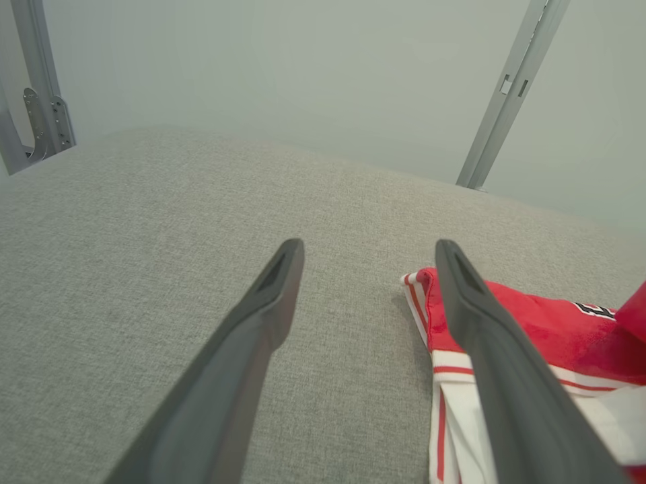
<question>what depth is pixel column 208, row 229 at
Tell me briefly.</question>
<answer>Roughly 279 mm.</answer>
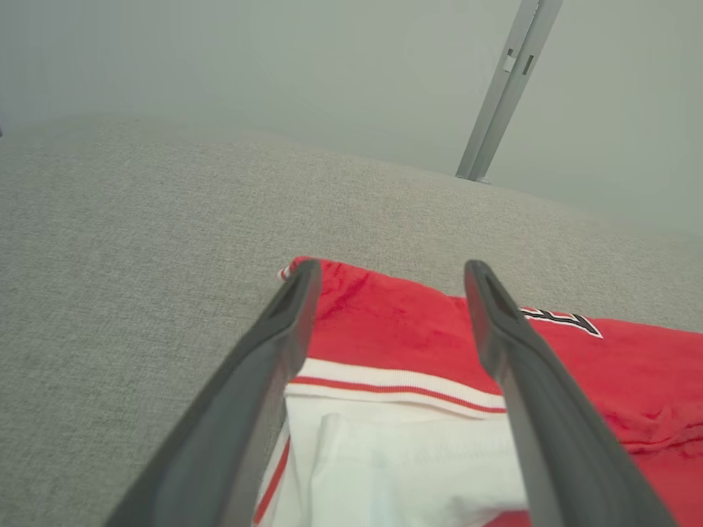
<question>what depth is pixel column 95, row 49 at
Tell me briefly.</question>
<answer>Roughly 637 mm.</answer>
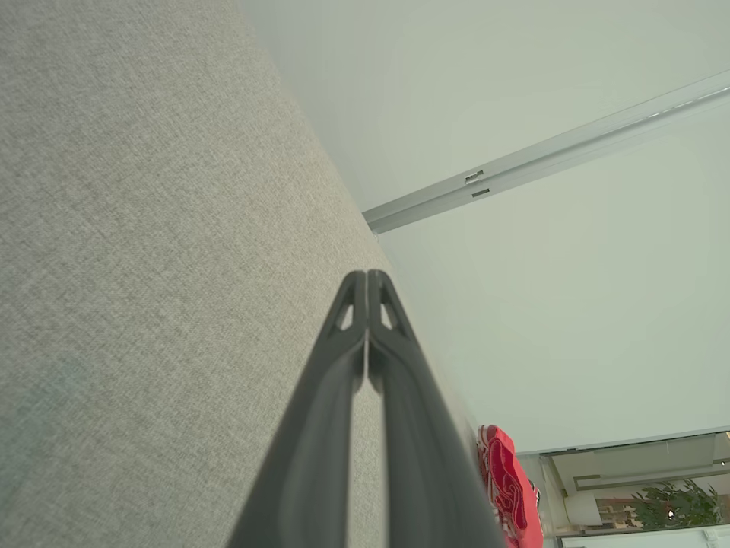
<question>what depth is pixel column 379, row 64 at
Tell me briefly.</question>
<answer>Roughly 614 mm.</answer>
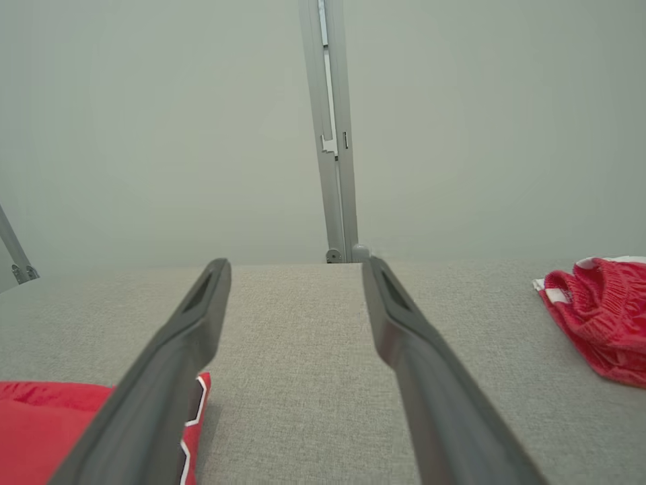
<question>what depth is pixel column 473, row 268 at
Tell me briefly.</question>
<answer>Roughly 428 mm.</answer>
